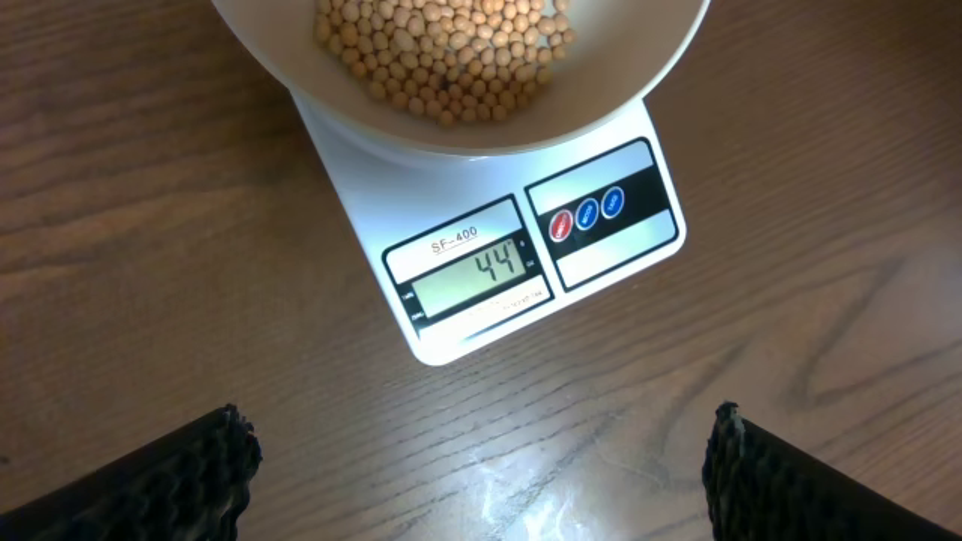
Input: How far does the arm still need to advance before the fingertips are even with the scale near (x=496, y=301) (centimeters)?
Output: 13 centimeters
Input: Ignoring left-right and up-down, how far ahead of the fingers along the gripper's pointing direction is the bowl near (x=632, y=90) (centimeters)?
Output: 10 centimeters
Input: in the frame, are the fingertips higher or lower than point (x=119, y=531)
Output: Higher
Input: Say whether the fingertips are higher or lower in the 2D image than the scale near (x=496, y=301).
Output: Lower
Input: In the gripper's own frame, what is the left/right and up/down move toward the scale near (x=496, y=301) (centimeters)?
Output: Right by 1 centimeter, down by 4 centimeters
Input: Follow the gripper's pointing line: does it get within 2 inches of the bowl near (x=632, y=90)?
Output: No
